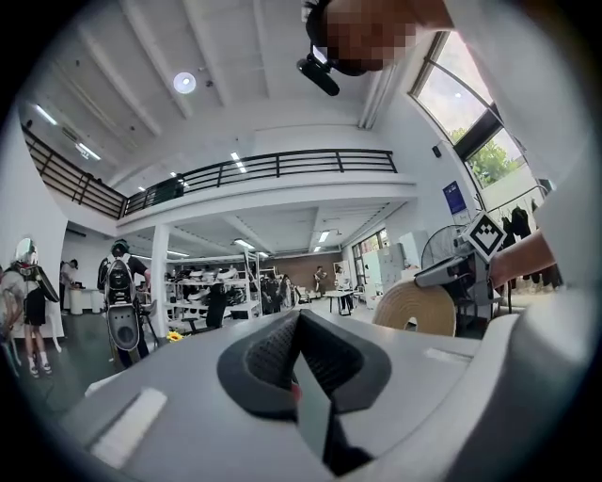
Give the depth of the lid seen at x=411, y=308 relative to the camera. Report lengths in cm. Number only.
23
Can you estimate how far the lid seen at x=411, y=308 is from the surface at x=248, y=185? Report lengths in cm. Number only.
258
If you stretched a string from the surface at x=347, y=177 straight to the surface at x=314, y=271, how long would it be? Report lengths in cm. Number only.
427
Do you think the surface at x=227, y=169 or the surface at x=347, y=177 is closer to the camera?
surface at x=347, y=177
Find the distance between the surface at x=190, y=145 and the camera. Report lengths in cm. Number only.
319
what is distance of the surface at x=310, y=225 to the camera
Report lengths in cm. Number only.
411
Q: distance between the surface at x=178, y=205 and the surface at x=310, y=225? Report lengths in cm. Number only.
331
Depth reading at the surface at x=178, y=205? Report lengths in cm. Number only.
230
